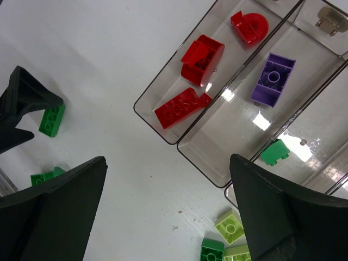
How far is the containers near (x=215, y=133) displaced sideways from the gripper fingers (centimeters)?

right 6.4

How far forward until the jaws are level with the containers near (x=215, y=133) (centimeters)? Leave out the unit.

11.9

